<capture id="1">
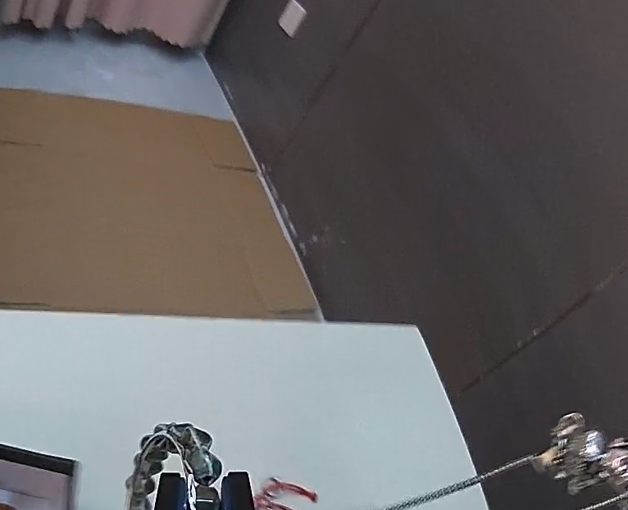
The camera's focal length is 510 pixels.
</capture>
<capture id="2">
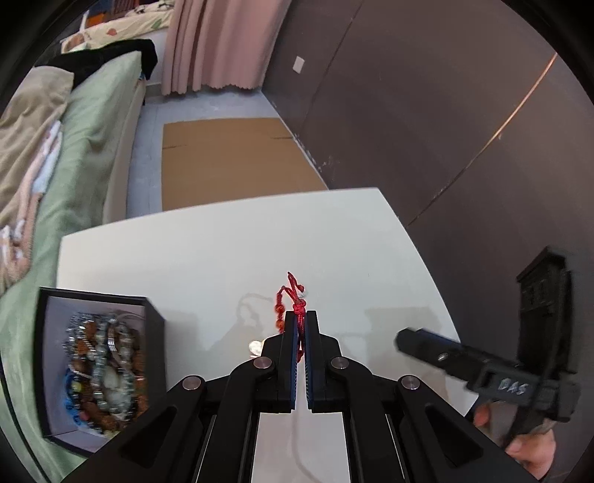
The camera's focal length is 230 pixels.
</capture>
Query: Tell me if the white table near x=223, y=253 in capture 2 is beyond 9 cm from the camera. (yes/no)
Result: yes
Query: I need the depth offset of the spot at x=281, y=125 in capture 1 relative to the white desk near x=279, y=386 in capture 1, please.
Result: By about 96.6 cm.
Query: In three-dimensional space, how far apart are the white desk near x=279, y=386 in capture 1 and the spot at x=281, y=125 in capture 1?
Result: About 105.7 cm, straight-line.
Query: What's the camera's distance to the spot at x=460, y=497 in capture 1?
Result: Roughly 35.0 cm.
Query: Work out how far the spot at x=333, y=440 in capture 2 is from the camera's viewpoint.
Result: The depth is 15.5 cm.
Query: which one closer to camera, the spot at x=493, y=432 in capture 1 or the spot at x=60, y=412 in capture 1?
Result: The closer one is the spot at x=60, y=412 in capture 1.
